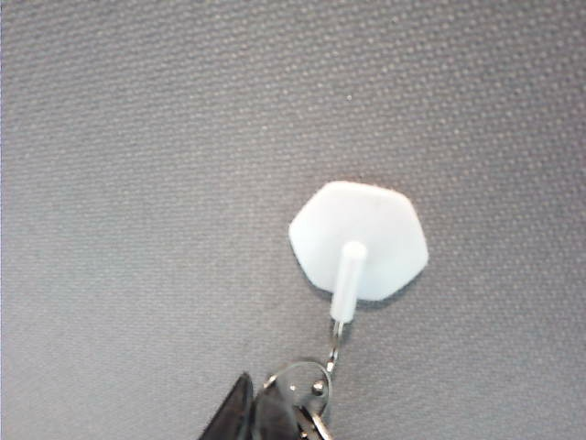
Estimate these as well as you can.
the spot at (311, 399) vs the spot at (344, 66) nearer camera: the spot at (344, 66)
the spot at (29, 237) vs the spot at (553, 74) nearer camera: the spot at (553, 74)
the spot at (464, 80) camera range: 78 mm
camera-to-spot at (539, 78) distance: 75 mm
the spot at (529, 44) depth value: 73 mm
